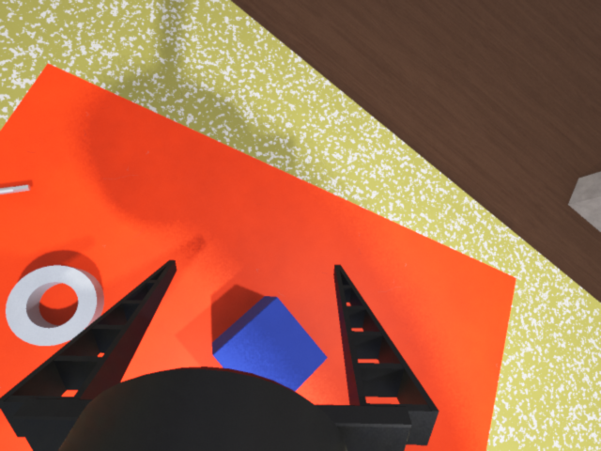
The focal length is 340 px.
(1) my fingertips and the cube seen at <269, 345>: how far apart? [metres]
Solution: 0.091
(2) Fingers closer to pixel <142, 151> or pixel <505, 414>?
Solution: pixel <142, 151>
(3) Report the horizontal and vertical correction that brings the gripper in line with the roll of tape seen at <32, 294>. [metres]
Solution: left 0.168, down 0.057
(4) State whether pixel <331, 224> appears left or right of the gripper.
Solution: right
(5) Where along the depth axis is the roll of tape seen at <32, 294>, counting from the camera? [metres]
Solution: 0.239
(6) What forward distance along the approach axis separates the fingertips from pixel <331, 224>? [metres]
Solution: 0.151
